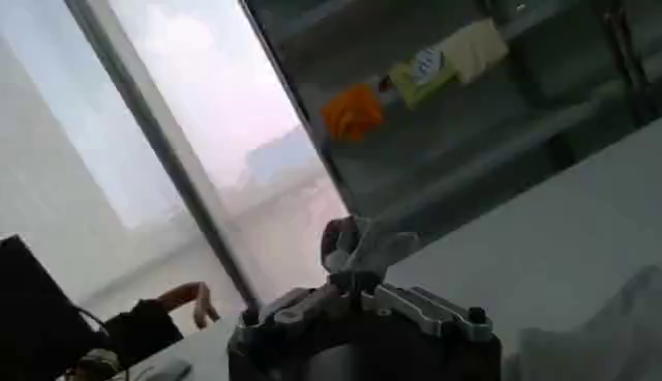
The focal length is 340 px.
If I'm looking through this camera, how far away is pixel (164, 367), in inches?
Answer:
Around 26.3 inches
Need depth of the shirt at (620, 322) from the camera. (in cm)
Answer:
Around 31.1 centimeters
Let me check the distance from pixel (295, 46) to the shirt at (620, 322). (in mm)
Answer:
Around 1220 millimeters
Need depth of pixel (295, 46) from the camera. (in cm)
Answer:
Around 126.0 centimeters
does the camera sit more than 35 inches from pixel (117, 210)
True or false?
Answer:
True
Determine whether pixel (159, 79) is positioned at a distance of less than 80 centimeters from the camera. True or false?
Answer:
False
